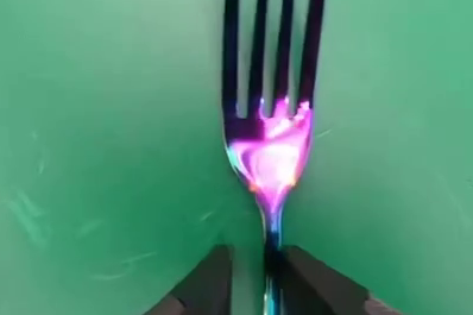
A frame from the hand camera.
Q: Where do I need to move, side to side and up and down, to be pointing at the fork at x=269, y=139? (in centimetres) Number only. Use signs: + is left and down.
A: [-0.1, -3.4]
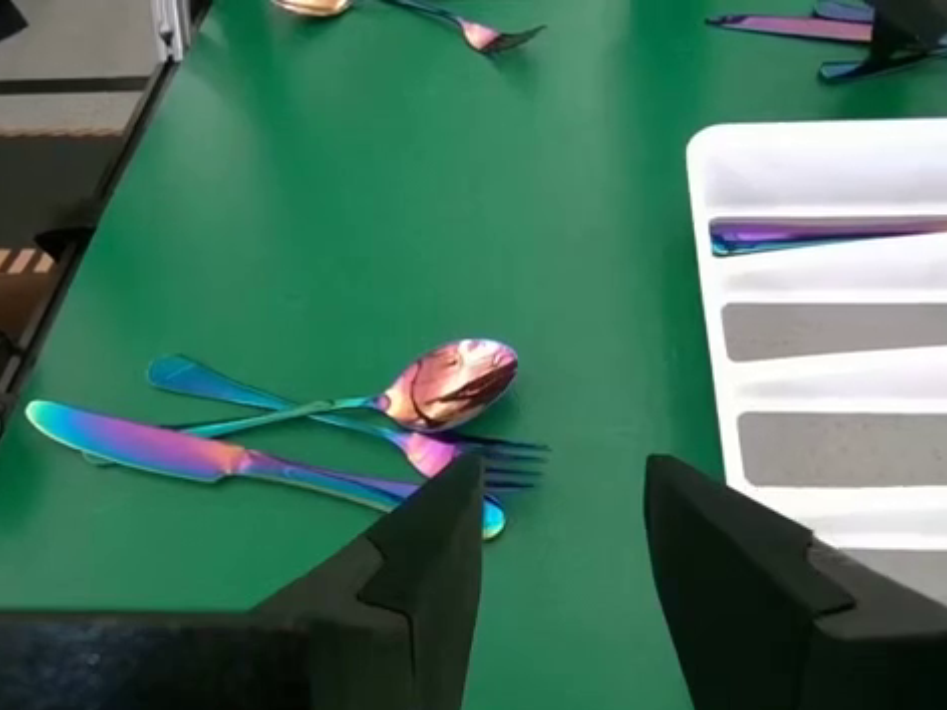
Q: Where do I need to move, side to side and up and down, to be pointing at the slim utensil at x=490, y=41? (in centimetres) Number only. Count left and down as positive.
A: [2.2, -10.8]
